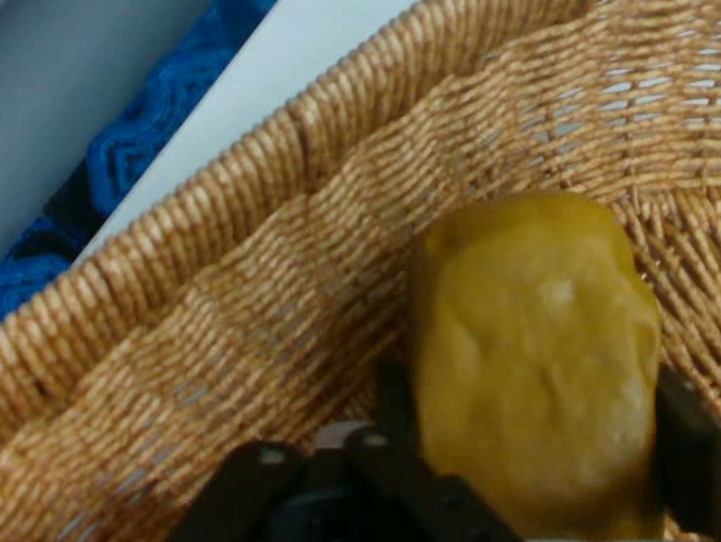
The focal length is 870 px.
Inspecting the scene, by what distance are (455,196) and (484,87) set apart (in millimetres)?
27

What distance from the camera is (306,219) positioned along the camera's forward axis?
0.200m

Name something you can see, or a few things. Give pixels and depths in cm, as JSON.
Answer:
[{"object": "potato", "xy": [537, 357], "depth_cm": 15.2}]

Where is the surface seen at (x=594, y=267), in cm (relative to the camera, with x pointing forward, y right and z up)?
(15.5, 4.2, 0.1)

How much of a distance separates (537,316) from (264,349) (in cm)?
7.7

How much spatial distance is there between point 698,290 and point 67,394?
15.7cm

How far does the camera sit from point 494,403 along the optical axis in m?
0.152

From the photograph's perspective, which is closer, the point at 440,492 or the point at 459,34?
the point at 440,492

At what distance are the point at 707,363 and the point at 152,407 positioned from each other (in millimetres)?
137

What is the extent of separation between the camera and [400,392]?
165mm

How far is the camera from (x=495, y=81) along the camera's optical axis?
0.206 meters

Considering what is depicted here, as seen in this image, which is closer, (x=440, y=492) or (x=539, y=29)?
(x=440, y=492)

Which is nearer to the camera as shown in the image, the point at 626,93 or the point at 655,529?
the point at 655,529

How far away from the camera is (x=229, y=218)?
184 mm

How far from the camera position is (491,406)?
0.152 meters

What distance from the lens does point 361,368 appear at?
21.6 cm

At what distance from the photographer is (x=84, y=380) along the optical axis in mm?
189

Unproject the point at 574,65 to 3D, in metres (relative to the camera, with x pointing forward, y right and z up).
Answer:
(0.213, 0.052, 0.050)
